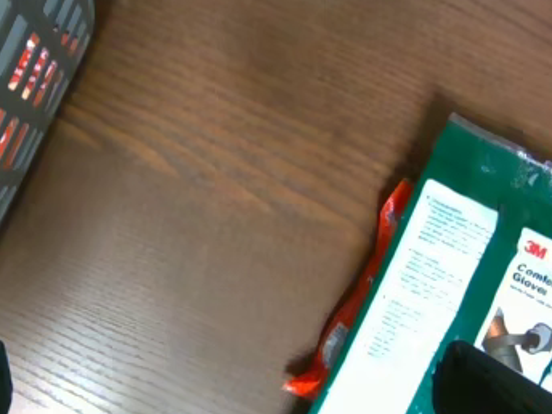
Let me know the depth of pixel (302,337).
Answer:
0.377 m
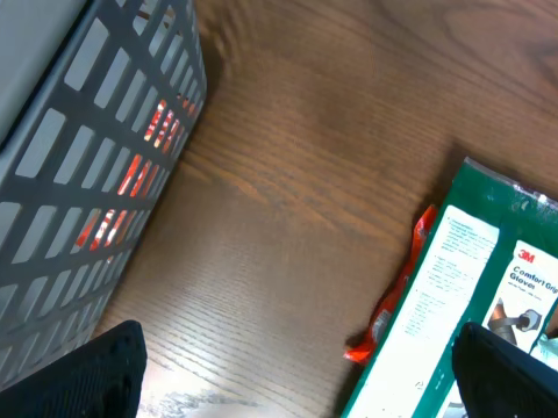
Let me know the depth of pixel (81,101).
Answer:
0.148 m
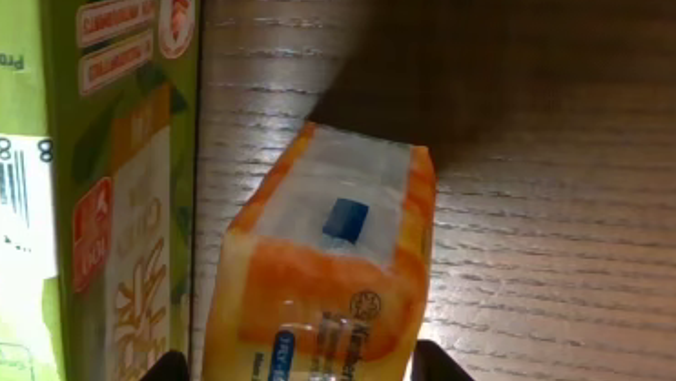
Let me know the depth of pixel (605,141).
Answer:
0.111 m
